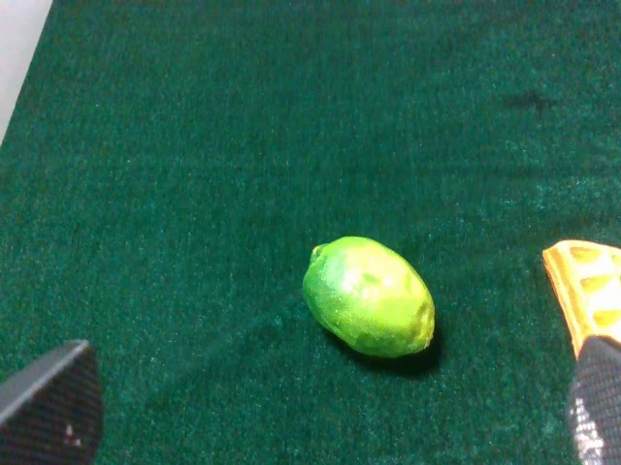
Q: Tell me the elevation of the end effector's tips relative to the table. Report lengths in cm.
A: around 23.7 cm
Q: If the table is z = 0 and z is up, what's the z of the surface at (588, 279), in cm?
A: around 3.2 cm
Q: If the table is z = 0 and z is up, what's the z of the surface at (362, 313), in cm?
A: around 5.4 cm
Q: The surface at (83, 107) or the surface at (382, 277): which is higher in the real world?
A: the surface at (382, 277)
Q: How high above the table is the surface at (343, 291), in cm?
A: around 5.7 cm
